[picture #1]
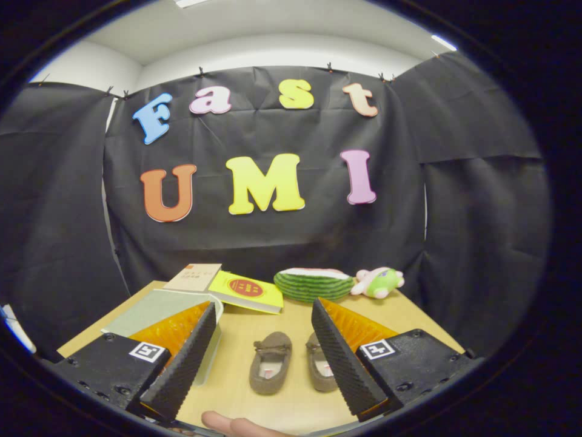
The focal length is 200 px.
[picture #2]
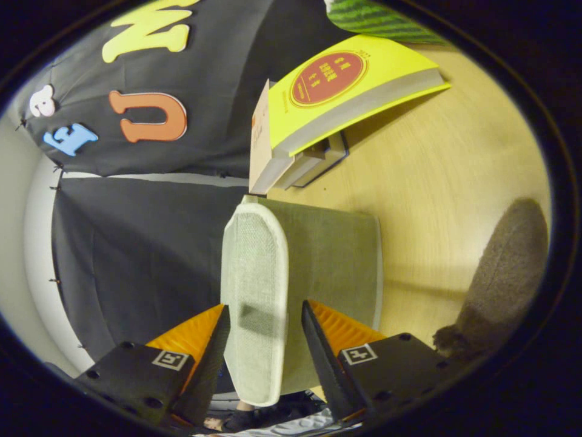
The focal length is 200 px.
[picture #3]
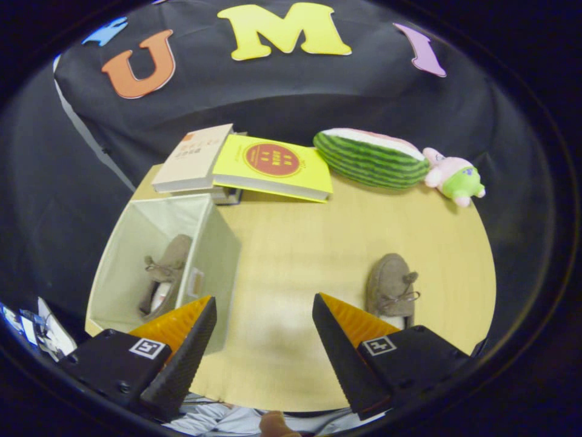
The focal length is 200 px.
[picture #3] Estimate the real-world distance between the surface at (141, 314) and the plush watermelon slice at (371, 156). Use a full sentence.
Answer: A string stretched from the surface at (141, 314) to the plush watermelon slice at (371, 156) would measure 62.5 centimetres.
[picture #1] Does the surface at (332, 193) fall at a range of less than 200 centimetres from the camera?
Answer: Yes.
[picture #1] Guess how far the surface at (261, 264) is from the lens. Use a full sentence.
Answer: The picture puts the surface at (261, 264) at a depth of 93.8 centimetres.
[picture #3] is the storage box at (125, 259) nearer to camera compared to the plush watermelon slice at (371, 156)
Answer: Yes.
